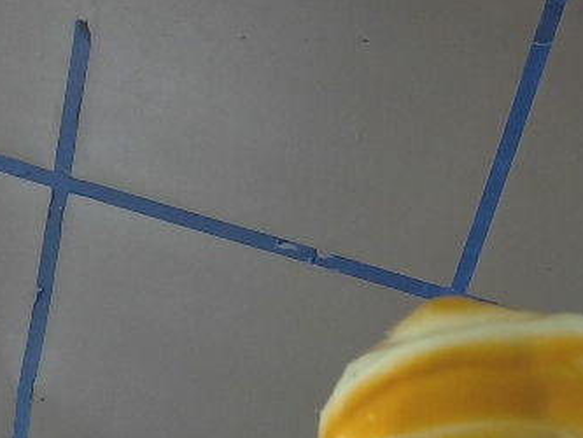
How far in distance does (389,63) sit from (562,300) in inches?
6.70

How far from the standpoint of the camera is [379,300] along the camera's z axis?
0.486 meters

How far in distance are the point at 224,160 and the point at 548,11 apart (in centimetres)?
19.9

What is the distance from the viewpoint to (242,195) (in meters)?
0.486

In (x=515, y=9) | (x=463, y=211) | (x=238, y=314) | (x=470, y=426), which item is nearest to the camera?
(x=470, y=426)

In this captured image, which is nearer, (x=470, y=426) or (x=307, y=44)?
(x=470, y=426)

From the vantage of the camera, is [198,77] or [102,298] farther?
[102,298]

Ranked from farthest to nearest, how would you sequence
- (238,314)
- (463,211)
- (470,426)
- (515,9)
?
(238,314)
(463,211)
(515,9)
(470,426)

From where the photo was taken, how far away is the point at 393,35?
0.445 metres

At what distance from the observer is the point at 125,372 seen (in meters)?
0.532

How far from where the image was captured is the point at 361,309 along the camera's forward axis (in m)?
0.489

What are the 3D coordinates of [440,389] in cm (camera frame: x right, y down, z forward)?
(2.6, 3.0, 13.9)

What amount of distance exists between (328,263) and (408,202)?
0.061 metres

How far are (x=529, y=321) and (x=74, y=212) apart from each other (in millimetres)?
404

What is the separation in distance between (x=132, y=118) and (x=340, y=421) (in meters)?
0.366

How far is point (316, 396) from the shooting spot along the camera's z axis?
51.1cm

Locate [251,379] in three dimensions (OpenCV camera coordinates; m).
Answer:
(-0.025, 0.101, 0.516)

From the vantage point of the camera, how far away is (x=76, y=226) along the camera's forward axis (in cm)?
51.2

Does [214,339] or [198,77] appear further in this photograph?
[214,339]

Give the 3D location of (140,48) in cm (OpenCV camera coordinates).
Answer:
(-8.3, -9.5, 47.5)

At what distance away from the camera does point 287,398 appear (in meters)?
0.515

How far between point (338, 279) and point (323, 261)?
0.014m

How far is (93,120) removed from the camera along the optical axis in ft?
1.614
